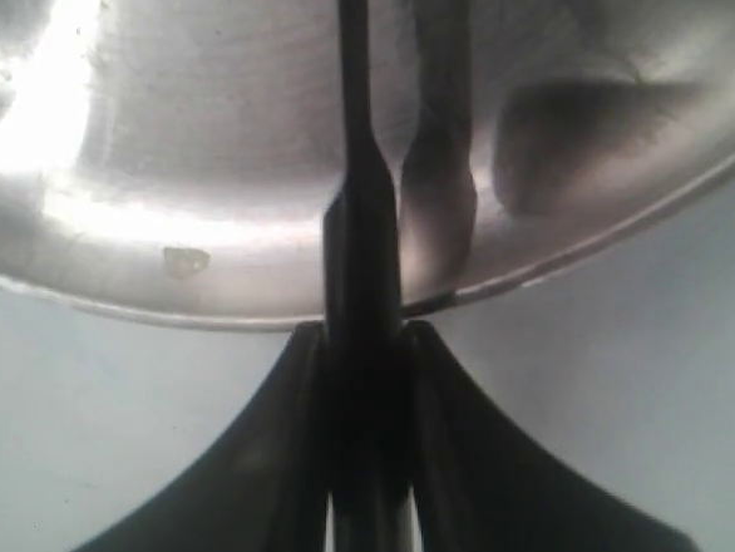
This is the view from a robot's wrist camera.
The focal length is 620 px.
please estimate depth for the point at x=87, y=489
17.7 centimetres

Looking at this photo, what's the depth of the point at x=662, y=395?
13.4 centimetres

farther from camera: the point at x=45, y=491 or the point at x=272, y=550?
the point at x=45, y=491

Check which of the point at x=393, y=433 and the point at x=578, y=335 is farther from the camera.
the point at x=578, y=335

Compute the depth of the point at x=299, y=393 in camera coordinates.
8.9 centimetres

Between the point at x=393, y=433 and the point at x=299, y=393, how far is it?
1.4 centimetres

